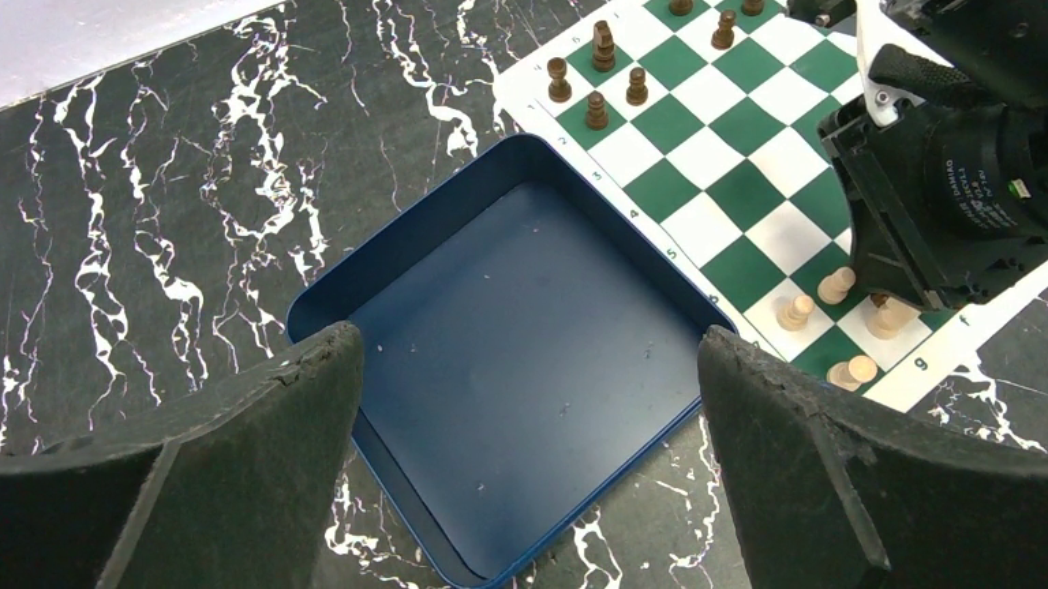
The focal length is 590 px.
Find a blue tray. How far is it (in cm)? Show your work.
Position in the image: (526, 312)
Edge pixels: (384, 227), (614, 480)
Span in pixels = sqrt((614 - 384)^2 + (480 - 227)^2) = 342 px
Real span: about 19.2 cm
Distance from the camera = focal length * real span / span in pixels = 590 * 19.2 / 342 = 33.1 cm
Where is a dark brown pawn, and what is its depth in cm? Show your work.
Position in the image: (558, 87)
Edge pixels: (558, 57), (560, 101)
Span in pixels = sqrt((560 - 558)^2 + (101 - 57)^2) = 44 px
Real span: about 3.1 cm
Distance from the camera = focal length * real span / span in pixels = 590 * 3.1 / 44 = 41.6 cm
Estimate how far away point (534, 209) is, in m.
0.39
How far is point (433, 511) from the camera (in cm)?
32.6
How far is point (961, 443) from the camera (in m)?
0.08
